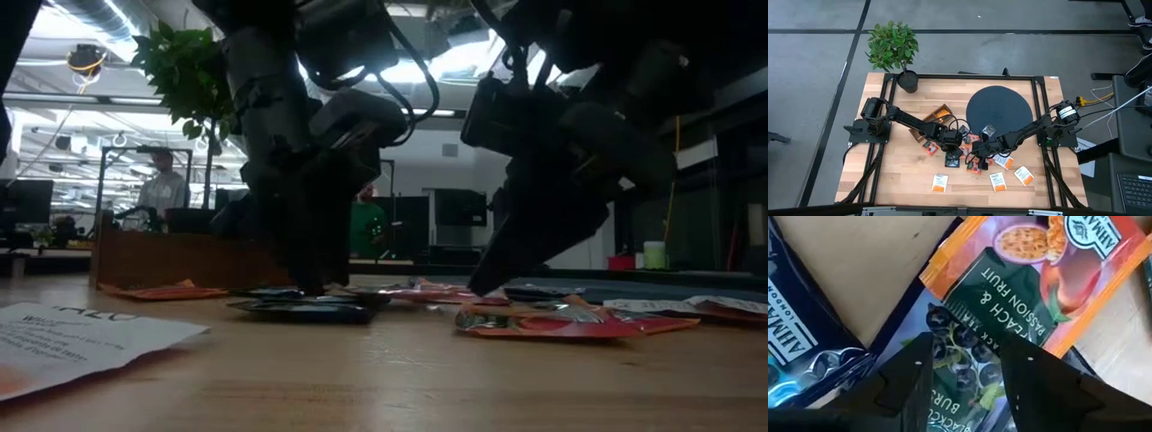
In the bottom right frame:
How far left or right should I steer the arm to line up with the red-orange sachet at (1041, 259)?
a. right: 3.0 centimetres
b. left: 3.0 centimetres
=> a
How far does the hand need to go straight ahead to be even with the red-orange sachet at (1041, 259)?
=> 1.2 centimetres
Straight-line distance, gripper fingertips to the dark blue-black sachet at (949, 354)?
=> 0.4 centimetres
